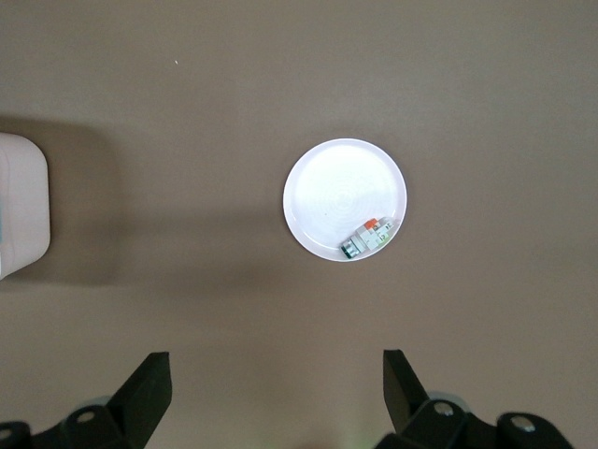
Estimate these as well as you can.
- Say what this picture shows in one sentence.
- The picture shows a small white, orange and green item on a white plate, with two black gripper fingers at the bottom and part of a white object at the left.
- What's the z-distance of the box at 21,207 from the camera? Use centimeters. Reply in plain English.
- Roughly 48.4 cm.
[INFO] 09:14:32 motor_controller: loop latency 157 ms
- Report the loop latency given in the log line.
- 157 ms
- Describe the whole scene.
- A round white plate sits on a plain brownish-grey surface, holding a small white item with orange and green markings. Part of a white, rounded object shows at the left edge, casting a shadow. Two black gripper fingers reach in from the bottom of the view.
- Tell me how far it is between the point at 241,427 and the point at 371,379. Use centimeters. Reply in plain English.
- About 24.3 cm.
